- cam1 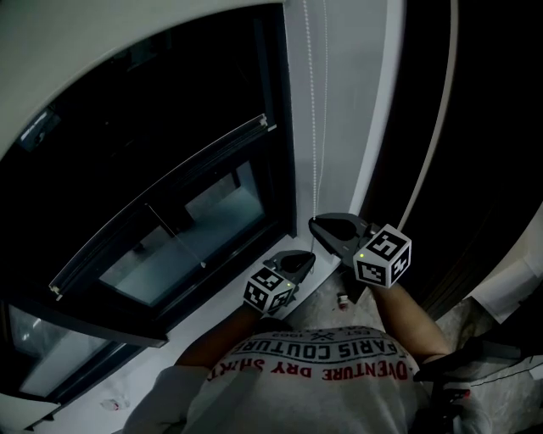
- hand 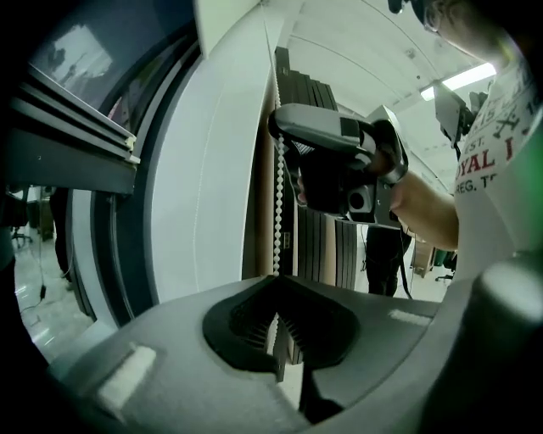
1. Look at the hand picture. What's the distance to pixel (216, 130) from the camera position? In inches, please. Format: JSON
{"estimate_in": 10.9}
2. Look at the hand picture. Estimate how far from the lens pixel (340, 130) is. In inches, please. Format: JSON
{"estimate_in": 3.4}
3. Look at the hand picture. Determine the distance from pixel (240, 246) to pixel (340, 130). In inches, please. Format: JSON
{"estimate_in": 11.6}
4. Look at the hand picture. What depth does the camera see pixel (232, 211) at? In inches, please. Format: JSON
{"estimate_in": 11.7}
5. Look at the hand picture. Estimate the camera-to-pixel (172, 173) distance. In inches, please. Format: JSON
{"estimate_in": 10.3}
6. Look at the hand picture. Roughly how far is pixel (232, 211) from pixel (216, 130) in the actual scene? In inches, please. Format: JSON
{"estimate_in": 8.4}
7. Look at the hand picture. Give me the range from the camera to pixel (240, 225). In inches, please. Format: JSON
{"estimate_in": 11.9}
